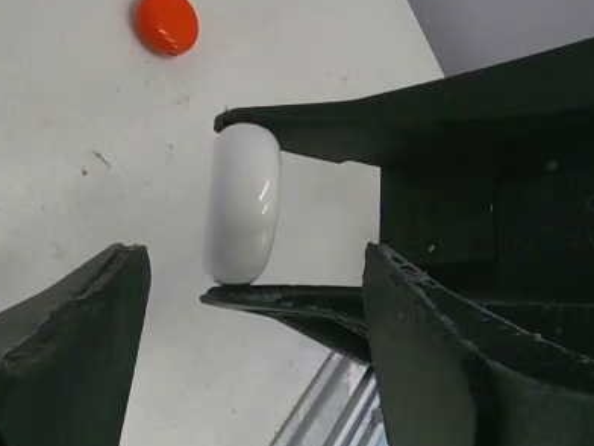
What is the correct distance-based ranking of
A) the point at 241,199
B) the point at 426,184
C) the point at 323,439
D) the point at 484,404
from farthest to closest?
the point at 323,439 → the point at 426,184 → the point at 241,199 → the point at 484,404

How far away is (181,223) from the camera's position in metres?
0.407

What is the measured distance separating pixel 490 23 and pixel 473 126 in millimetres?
612

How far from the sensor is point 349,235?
54.7cm

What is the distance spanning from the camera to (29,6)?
0.347 metres

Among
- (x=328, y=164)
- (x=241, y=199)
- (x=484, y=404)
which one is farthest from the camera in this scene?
(x=328, y=164)

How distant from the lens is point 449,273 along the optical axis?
0.687 feet

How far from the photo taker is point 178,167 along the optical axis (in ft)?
1.354

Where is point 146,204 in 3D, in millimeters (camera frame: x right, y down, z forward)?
(-100, -13, 388)

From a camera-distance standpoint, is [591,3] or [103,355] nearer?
[103,355]

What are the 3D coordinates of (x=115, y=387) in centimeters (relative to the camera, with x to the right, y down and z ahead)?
(-3.7, 3.4, 12.1)

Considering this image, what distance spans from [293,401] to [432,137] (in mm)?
317

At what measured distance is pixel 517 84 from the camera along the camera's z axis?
0.176m

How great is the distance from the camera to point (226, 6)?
1.565 ft

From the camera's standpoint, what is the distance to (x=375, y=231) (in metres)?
0.576

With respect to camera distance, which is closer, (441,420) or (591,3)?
(441,420)

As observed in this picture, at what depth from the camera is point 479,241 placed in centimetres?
20.0

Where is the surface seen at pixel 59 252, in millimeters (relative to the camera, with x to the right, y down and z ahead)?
(-138, 17, 338)

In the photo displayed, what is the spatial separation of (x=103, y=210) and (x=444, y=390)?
314 mm

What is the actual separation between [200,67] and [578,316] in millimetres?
350

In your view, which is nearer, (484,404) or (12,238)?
(484,404)

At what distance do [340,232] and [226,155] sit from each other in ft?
1.221
